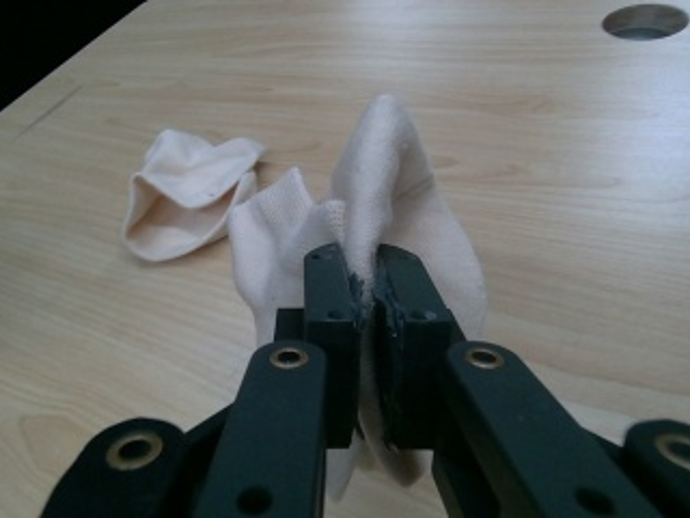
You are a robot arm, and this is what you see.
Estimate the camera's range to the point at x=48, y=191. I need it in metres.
Around 0.349 metres.

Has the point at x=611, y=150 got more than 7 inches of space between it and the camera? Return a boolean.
True

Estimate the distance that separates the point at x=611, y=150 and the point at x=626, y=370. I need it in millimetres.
Around 131 millimetres.

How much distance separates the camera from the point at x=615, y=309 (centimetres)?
Around 20.0 centimetres.

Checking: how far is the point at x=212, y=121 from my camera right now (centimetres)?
Around 36.3 centimetres.

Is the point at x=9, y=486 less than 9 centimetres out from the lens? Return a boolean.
False

